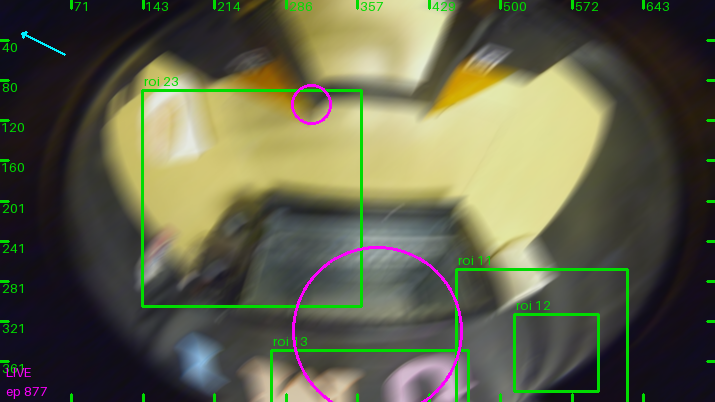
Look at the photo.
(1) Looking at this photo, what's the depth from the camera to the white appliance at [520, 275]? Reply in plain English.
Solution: Maybe 34.6 cm.
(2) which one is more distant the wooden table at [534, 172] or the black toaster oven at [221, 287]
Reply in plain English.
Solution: The wooden table, it's more distant.
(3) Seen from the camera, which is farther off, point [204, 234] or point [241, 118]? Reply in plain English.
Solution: My answer is point [204, 234].
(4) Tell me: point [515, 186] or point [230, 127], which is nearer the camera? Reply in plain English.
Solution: The nearer one is point [230, 127].
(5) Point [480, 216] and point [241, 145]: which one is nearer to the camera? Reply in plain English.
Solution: It looks like point [241, 145] is nearer.
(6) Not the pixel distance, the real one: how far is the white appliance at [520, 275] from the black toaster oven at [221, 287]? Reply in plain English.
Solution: About 57.2 cm apart.
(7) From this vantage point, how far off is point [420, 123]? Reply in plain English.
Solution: 21.0 cm or so.
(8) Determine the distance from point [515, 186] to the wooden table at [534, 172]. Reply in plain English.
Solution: Roughly 5.1 cm in a straight line.
